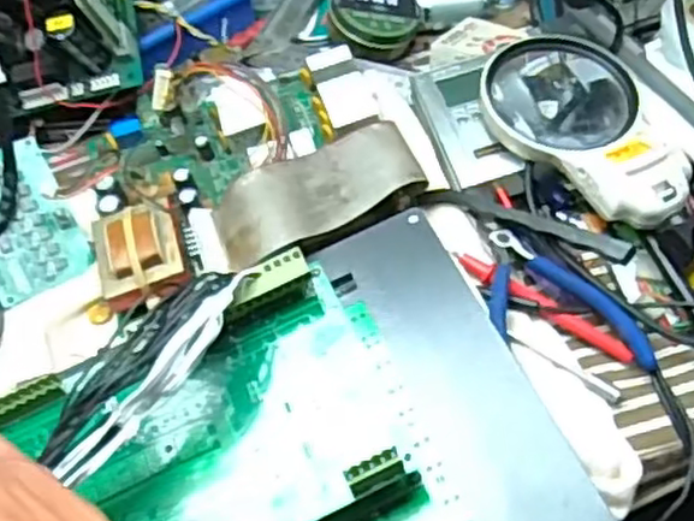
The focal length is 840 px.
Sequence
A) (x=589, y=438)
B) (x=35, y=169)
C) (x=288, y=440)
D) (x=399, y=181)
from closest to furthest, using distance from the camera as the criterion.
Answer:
(x=288, y=440) < (x=589, y=438) < (x=399, y=181) < (x=35, y=169)

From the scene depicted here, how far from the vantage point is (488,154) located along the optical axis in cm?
50.4

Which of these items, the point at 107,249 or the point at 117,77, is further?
the point at 117,77

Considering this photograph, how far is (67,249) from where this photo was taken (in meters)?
0.527

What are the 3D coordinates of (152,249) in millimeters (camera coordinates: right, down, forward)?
(-110, -6, 478)

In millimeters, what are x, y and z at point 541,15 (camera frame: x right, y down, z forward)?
(140, -176, 590)

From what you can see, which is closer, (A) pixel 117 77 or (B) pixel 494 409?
(B) pixel 494 409

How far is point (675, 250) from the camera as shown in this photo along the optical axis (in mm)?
447

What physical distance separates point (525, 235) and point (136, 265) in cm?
22.2

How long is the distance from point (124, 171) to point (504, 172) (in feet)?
0.791

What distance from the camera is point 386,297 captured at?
1.462ft

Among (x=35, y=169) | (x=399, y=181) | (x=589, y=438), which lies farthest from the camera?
(x=35, y=169)

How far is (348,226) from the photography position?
48.0cm

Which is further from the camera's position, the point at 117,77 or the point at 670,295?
the point at 117,77

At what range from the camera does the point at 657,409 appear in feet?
1.425

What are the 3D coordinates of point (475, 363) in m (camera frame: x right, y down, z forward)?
(0.065, 0.052, 0.422)

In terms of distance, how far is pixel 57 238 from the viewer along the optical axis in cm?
52.6

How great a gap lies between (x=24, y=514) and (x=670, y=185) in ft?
1.189

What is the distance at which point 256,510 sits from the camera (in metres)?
0.366

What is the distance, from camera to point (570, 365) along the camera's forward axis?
1.469ft

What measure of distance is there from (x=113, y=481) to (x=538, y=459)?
19.4 centimetres

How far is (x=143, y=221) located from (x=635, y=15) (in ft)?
1.204

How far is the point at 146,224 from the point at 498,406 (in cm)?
22.5
